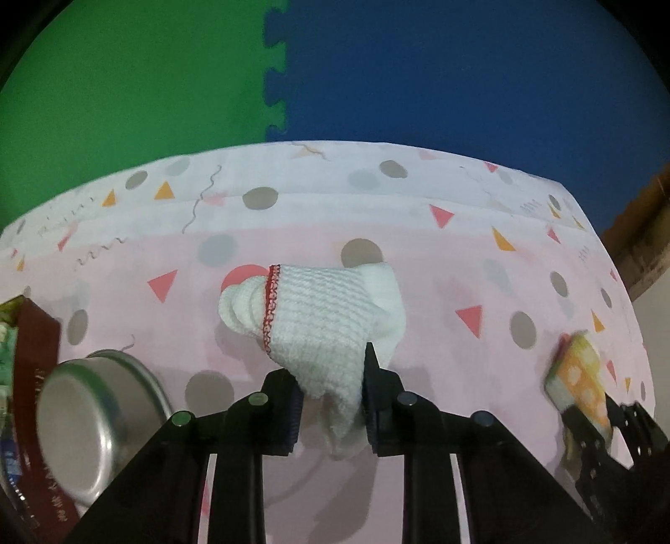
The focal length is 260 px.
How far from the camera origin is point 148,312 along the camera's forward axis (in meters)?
0.148

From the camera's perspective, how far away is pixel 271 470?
4.32 inches

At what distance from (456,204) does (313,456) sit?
9.94 inches

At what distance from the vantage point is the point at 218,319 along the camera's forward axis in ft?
0.502

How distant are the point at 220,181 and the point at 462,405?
0.273 m

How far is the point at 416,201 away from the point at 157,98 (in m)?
0.307

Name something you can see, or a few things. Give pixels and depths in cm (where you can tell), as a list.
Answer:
- bench (419,268): 18.8 cm
- dark red box (36,347)
- metal bowl (96,423)
- white sock (323,318): 10.3 cm

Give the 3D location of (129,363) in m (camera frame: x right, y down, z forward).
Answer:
(-0.135, 0.053, 0.125)

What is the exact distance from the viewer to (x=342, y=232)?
0.198 metres

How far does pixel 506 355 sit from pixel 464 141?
0.933 ft

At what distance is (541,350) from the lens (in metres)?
0.159

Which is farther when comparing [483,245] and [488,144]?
[488,144]

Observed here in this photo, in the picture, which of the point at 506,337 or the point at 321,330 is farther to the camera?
the point at 506,337

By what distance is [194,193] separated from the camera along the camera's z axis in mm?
209

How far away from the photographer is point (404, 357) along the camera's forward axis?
0.152 m

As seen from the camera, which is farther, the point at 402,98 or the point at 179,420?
the point at 402,98

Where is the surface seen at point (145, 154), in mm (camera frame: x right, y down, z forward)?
(-234, -162, 228)

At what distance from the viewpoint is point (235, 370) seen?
0.452 feet
